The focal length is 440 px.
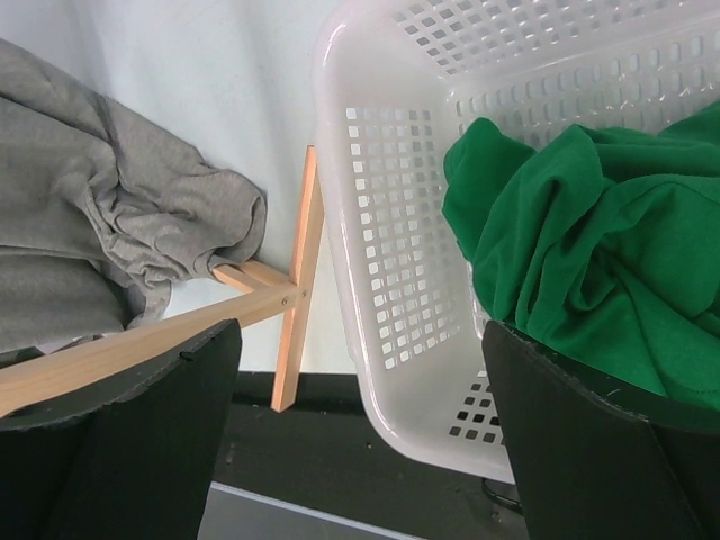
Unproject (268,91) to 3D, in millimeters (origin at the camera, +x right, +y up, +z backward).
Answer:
(-89, 167, -403)

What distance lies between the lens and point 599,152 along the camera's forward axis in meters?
0.17

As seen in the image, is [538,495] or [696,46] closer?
[538,495]

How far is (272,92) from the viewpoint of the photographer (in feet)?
1.31

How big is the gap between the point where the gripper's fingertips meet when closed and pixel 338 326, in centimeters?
27.3

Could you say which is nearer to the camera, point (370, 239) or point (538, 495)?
point (538, 495)

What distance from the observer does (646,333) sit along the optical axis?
166 millimetres

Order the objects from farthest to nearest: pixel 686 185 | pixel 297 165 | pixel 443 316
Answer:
pixel 297 165 → pixel 443 316 → pixel 686 185

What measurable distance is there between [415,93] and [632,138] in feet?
0.47

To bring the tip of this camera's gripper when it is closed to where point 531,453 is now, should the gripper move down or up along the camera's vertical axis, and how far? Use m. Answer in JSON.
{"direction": "down", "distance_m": 0.027}

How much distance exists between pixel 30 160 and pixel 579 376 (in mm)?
672

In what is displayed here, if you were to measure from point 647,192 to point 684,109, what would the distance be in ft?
0.38

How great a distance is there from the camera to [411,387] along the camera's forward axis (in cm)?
28.6

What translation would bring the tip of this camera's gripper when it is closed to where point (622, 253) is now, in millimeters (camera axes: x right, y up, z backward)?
(103, 25, -22)

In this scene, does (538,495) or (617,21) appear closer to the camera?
(538,495)

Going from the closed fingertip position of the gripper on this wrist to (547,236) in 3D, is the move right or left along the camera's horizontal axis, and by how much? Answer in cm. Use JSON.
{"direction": "right", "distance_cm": 6.9}

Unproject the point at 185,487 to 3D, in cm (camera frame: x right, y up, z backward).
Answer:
(-4.2, -5.0, -10.2)

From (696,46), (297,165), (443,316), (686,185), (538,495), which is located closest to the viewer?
(538,495)

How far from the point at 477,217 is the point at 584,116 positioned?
0.09 metres

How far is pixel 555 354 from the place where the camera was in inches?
4.15

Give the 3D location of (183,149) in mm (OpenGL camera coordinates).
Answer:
(-198, 136, -478)

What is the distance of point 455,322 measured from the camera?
0.32 m

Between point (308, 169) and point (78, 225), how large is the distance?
38.0 cm

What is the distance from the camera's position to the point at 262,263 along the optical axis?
451 millimetres

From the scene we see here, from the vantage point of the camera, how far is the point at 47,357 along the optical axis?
0.802 ft

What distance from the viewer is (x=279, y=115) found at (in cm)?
40.2

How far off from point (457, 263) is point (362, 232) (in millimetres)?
93
